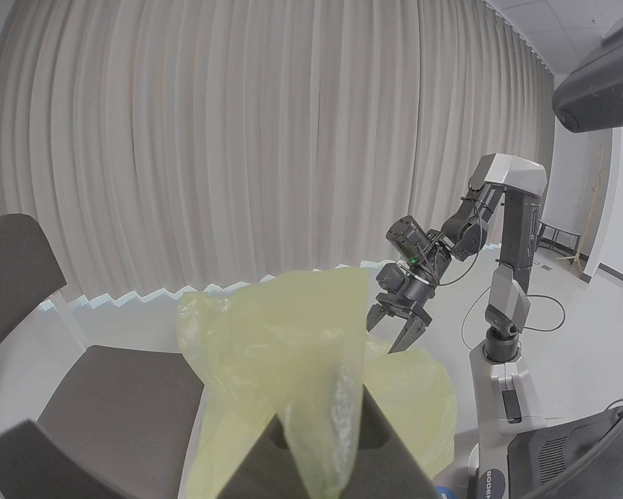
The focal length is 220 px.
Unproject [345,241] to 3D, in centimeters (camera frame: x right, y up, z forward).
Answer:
(25.3, 5.8, 159.2)

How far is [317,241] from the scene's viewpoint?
1.518 meters

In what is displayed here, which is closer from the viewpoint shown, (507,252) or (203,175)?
(507,252)

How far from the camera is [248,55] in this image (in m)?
0.944

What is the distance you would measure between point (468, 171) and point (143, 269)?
2.542 m

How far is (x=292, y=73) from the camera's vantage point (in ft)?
3.452

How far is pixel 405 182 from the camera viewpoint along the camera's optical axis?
146.4cm

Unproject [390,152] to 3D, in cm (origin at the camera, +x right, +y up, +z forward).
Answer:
(53.6, 66.3, 136.2)

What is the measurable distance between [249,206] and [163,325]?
86.5cm

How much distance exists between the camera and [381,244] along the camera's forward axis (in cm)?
167.8

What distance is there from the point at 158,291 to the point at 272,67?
63.40 inches

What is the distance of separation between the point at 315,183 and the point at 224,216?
23.81 inches

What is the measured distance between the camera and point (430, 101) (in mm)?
1224

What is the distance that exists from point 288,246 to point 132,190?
1061 millimetres

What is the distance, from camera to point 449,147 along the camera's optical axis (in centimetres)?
139.4

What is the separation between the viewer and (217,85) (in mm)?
977

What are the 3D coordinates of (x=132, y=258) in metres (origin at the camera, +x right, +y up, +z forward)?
(-1.140, -0.056, 1.167)

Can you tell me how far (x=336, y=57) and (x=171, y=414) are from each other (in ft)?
5.487

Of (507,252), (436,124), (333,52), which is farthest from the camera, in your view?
(436,124)

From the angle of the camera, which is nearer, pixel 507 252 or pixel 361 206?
pixel 507 252

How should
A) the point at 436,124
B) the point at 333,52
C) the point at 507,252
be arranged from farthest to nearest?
the point at 436,124, the point at 333,52, the point at 507,252

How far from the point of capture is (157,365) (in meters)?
0.381

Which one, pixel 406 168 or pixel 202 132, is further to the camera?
pixel 406 168
